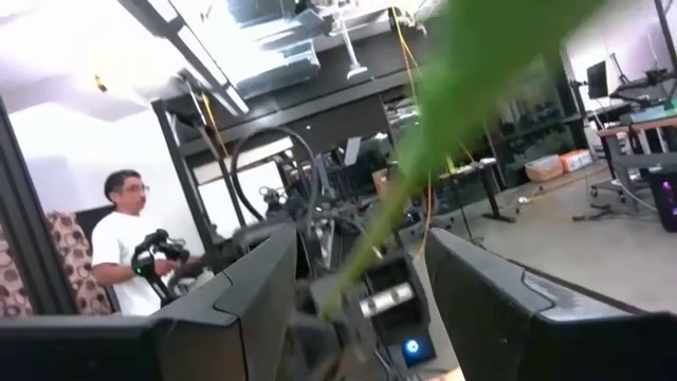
Measured in 3D, the distance from the spot at (421, 37) to the spot at (623, 276) is 3.48 m.
Looking through the camera, the spot at (363, 162) is about 4.36 m away.
The depth offset of the spot at (421, 37) relative to the spot at (37, 49) is 2.06 m.
Looking through the camera, the spot at (41, 76) is about 2.81 m away.
The spot at (395, 87) sits deeper in the scene than the spot at (102, 52), by 1.88 m.
The spot at (623, 276) sits 2.29 m from the camera.
As the crow flies, the spot at (102, 52) to the spot at (395, 87) is 3.15 m.
